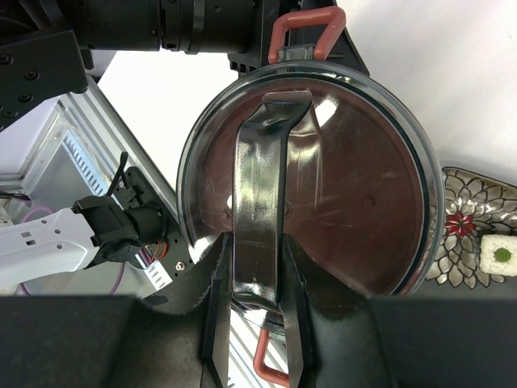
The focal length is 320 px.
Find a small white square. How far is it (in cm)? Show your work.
Pixel: (493, 242)
Edge pixels: (498, 234), (498, 274)
Span in the image = 274 - 234 = 40 px
Actual span ≈ 4.0 cm
Depth = focal length * actual span / span in the image = 320 * 4.0 / 40 = 32.0 cm
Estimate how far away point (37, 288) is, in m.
0.669
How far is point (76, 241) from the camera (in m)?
0.359
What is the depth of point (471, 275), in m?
0.342
